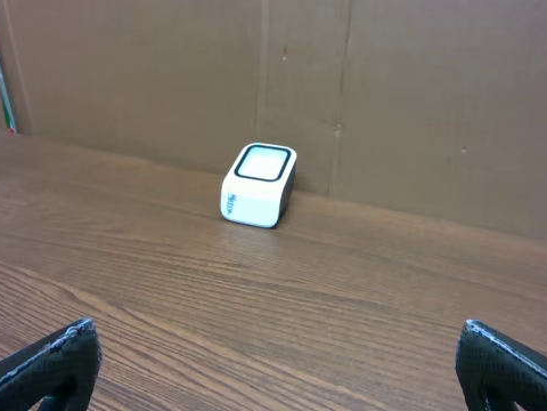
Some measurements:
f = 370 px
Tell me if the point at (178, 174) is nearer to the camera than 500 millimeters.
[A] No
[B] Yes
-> A
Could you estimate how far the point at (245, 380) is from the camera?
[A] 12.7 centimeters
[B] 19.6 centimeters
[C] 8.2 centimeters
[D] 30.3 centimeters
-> D
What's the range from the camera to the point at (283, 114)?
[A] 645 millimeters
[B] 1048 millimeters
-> A
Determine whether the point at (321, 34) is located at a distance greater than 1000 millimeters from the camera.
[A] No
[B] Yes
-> A
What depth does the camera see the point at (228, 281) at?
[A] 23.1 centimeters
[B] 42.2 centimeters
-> B
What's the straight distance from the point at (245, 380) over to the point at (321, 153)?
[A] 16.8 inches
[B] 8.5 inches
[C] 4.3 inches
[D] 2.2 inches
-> A
